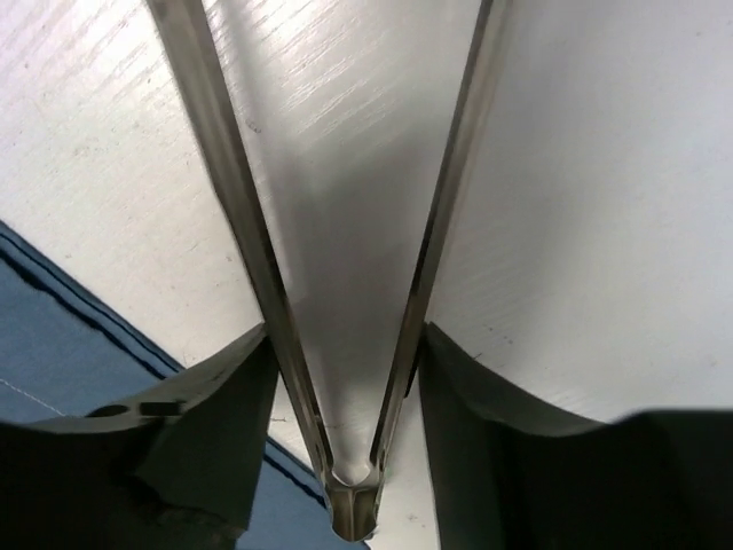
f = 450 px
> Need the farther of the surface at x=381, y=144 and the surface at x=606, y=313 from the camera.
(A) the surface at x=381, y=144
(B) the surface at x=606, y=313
B
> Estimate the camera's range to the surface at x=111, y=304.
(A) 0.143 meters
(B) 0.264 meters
A
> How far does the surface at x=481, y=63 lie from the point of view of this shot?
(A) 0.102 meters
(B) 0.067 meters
A
